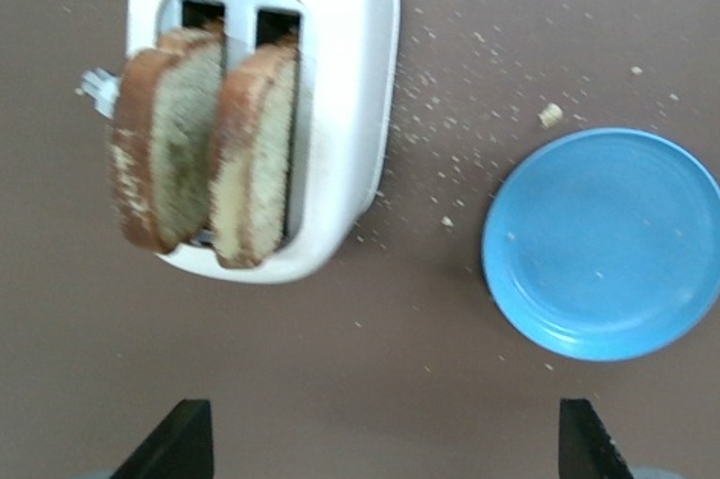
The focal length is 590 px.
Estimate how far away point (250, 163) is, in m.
0.261
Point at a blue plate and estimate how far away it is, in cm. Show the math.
Location: (608, 242)
Edges: (607, 130), (607, 359)
Size in pixels = 359 - 130 = 229 px
True size ≈ 19.6 cm
Depth = focal length × true size / size in pixels = 590 × 19.6 / 229 = 50.5 cm
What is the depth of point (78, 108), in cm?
49.4
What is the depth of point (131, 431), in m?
0.573
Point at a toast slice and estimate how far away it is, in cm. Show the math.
Location: (171, 82)
Edges: (150, 250), (173, 31)
Size in pixels = √((173 - 150)² + (250 - 31)²) = 220 px
True size ≈ 10.6 cm
Depth = focal length × true size / size in pixels = 590 × 10.6 / 220 = 28.4 cm
